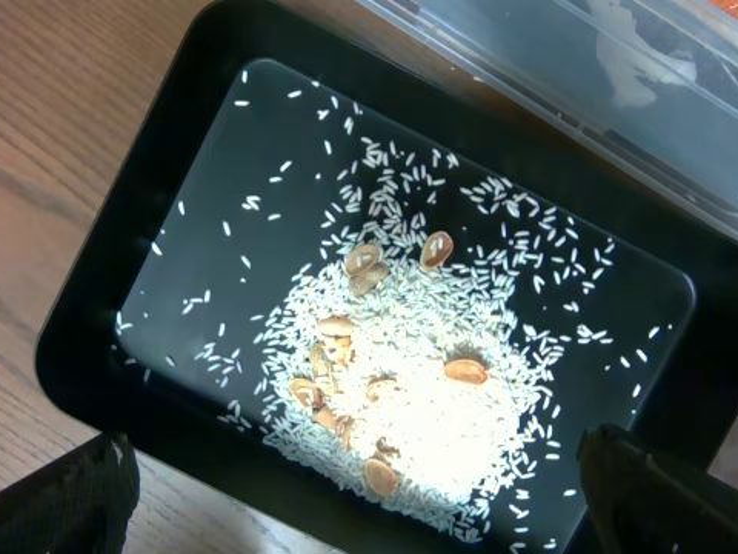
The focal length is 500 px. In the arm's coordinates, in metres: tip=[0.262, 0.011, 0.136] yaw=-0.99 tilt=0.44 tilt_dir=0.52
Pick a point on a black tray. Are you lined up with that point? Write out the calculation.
Black tray: at (93, 385)
Going straight down, the gripper lands at: (342, 343)
Gap right in the picture ≈ -0.112 m
Gap up in the picture ≈ -0.020 m
Picture right, in the arm's axes = (cos(yaw), sin(yaw)) = (cos(-0.99), sin(-0.99)) = (0.549, -0.836)
Picture up, in the arm's axes = (-sin(yaw), cos(yaw)) = (0.836, 0.549)
Move = gap right · picture right + gap up · picture up = -0.112 · (0.549, -0.836) + (-0.020) · (0.836, 0.549) = (-0.078, 0.083) m
Target = tip + move = (0.262, 0.011) + (-0.078, 0.083) = (0.184, 0.094) m
Length of the move = √((-0.078)² + 0.083²) = 0.114 m
Lined up (within 0.02 m)? 0.114 ≥ 0.02, so no
